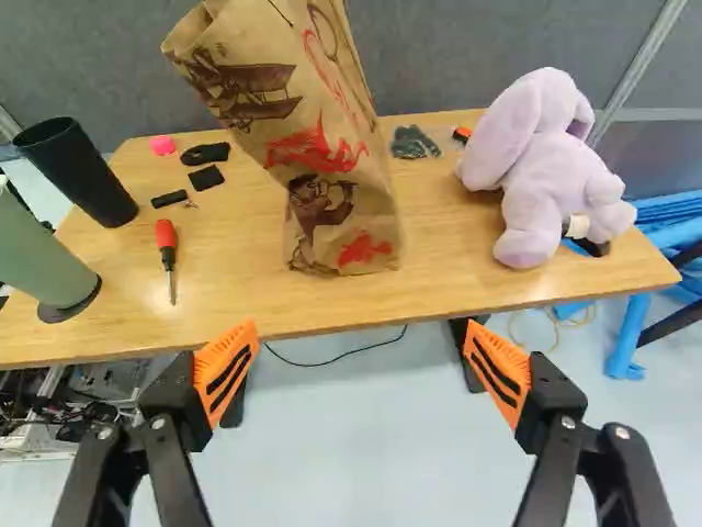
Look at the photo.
The spot at (246, 127) lies at roughly 181 mm from the camera.
The estimated distance from the spot at (132, 283) to the spot at (363, 325) is 367 mm.
In camera coordinates, the spot at (146, 236) has a depth of 462 mm.
The camera sees the spot at (363, 325) at a depth of 360 mm.
The distance between the lens and the spot at (485, 43) is 716 mm.
Comparing the spot at (137, 67) with the spot at (104, 470), the object at greater depth is the spot at (137, 67).
